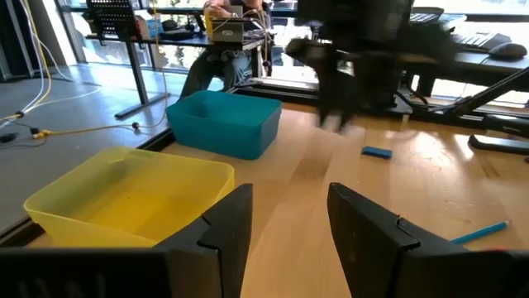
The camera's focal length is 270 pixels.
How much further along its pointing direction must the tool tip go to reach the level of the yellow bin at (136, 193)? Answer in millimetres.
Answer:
Still 235 millimetres.
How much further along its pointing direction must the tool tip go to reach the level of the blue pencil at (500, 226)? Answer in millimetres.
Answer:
Still 179 millimetres.
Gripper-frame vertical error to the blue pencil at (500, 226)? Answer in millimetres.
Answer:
Go 141 millimetres down.
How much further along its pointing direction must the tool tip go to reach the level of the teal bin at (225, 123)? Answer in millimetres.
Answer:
Still 342 millimetres.
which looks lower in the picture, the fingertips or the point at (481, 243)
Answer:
In the picture, the point at (481, 243) appears lower than the fingertips.
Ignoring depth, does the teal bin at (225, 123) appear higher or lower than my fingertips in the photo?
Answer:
The teal bin at (225, 123) is higher in the photo.
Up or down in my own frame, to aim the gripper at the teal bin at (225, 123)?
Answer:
For pointing at the teal bin at (225, 123), the required vertical shift in gripper coordinates is down.
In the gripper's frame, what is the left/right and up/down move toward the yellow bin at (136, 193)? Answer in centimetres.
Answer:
The gripper should go 19.4 centimetres to the left and 12.6 centimetres down.
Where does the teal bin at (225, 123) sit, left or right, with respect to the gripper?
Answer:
The teal bin at (225, 123)? left.
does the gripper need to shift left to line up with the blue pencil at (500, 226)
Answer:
No.
